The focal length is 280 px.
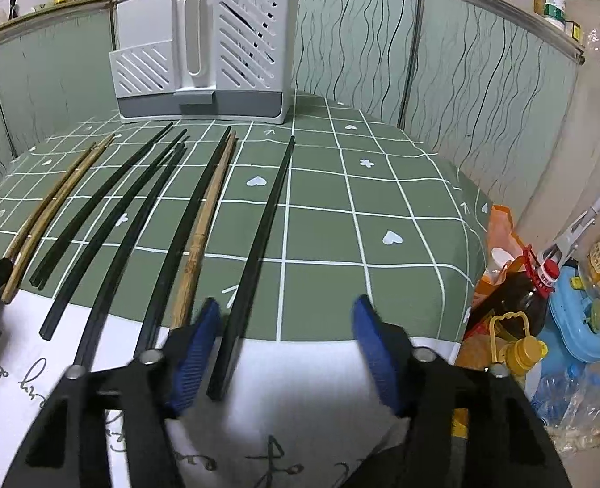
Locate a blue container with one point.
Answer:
(574,322)

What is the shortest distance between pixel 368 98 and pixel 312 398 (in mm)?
617

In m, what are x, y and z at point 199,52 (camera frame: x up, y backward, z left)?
(0.218, -0.241, 0.111)

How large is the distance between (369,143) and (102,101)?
0.880 meters

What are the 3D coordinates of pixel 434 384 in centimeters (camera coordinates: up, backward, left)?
(-3.9, -6.3, -3.8)

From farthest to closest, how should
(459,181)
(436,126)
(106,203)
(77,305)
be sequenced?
(436,126) → (459,181) → (106,203) → (77,305)

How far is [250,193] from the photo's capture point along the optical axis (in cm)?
19.7

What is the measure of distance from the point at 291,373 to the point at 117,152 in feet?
0.907

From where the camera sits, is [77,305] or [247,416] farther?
[77,305]

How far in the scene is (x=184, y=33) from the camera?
22.1 cm

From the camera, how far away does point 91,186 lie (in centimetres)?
19.3

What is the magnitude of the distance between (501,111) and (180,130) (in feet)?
2.106

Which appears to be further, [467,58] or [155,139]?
[467,58]

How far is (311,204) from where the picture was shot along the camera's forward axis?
19.5cm

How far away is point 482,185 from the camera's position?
0.581 m

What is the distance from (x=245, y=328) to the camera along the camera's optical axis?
0.127 m

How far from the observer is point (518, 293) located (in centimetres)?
37.9

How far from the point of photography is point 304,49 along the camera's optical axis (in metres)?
0.512
